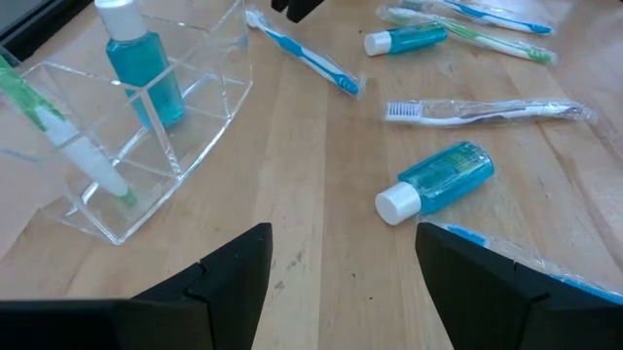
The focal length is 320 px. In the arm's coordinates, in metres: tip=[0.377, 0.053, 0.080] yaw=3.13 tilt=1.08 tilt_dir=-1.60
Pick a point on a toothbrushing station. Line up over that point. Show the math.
Toothbrushing station: pixel (128, 155)
Where the gripper would land: (327, 314)
Offset right in the image ≈ -0.149 m
Offset up in the image ≈ 0.111 m
Image right, in the arm's axes = (cos(yaw), sin(yaw)) = (cos(3.13), sin(3.13)) = (-1.000, 0.012)
Image up, in the arm's axes = (-sin(yaw), cos(yaw)) = (-0.012, -1.000)
Move = offset right × image right + offset up × image up = -0.149 × (-1.000, 0.012) + 0.111 × (-0.012, -1.000) = (0.148, -0.113) m
Target = tip + move = (0.377, 0.053) + (0.148, -0.113) = (0.525, -0.060) m
Length of the move = √(0.148² + (-0.113)²) = 0.186 m
Already lined up (within 0.02 m)? 0.186 ≥ 0.02, so no
